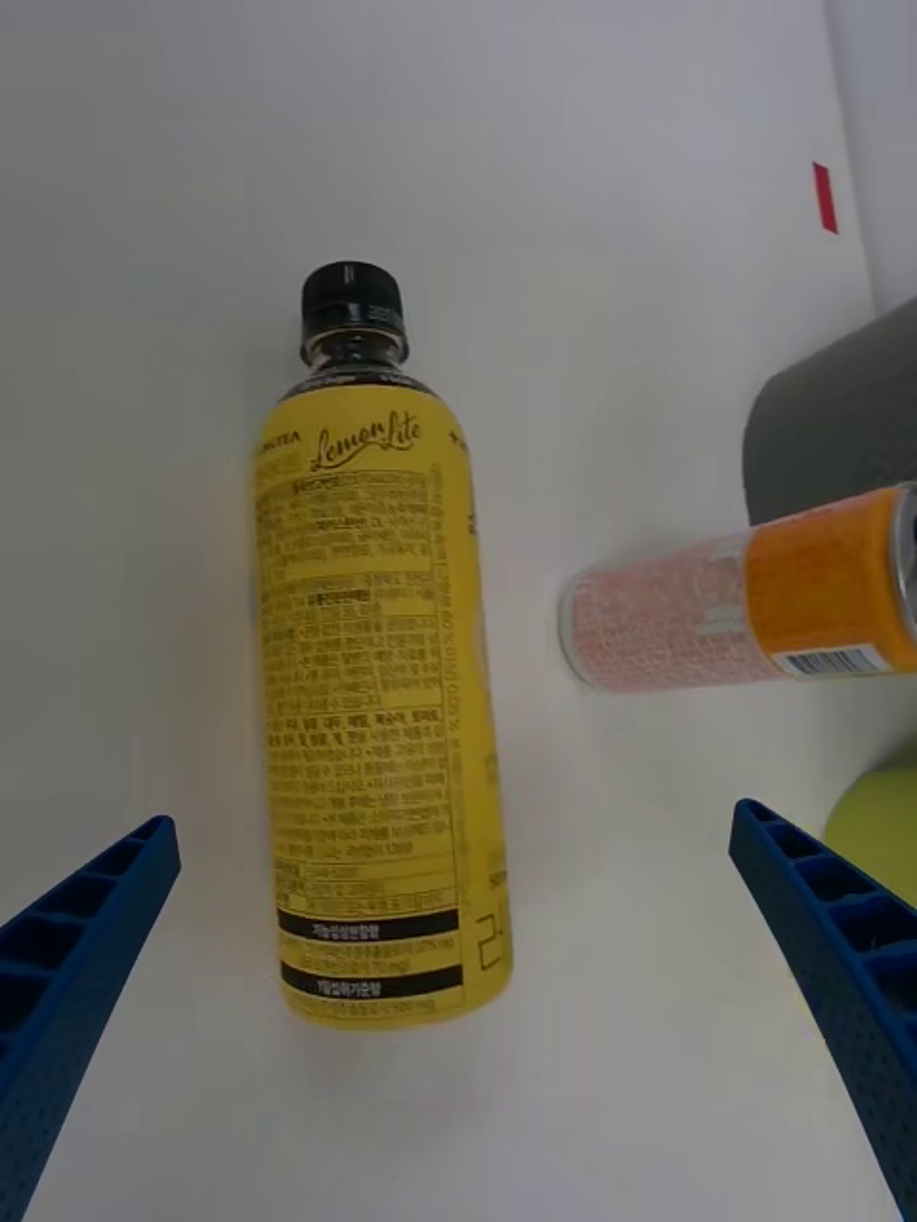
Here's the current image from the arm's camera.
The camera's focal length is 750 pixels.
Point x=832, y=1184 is 0.000 m above the table.
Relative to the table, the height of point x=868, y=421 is 0.066 m.
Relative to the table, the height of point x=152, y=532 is 0.000 m.
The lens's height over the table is 0.228 m.
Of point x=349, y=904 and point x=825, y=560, point x=825, y=560 is higher.
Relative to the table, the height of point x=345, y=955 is 0.053 m.
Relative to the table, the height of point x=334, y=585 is 0.056 m.
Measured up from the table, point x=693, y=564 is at 0.069 m.
